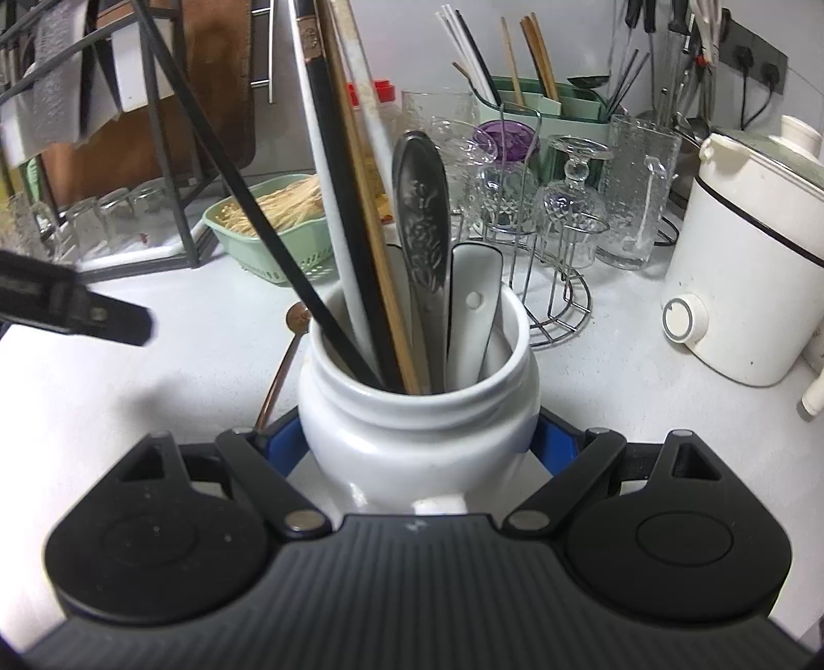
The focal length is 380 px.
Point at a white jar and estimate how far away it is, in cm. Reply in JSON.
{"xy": [399, 452], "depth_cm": 8.5}
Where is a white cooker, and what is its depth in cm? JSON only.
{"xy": [742, 299], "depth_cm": 20.6}
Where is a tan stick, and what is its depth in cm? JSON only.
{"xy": [508, 43], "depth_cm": 34.8}
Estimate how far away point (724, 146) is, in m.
0.183
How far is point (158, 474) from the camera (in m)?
0.067
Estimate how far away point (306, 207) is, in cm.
30.3
